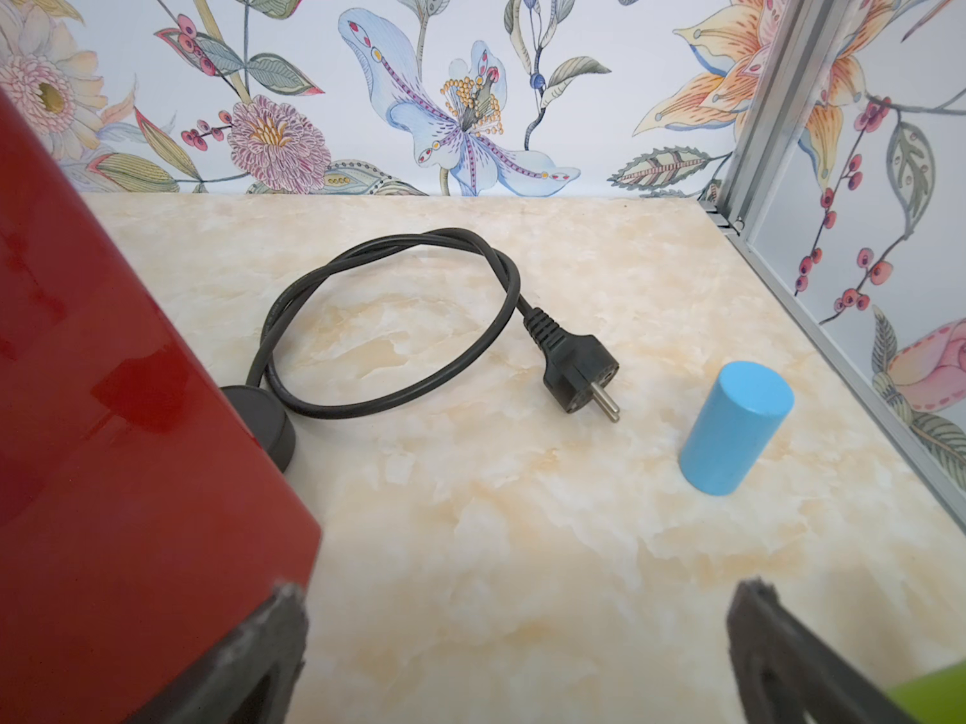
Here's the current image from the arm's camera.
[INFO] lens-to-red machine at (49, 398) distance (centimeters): 7.9
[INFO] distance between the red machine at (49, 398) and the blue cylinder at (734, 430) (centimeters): 20.8
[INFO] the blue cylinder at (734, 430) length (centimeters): 6.2
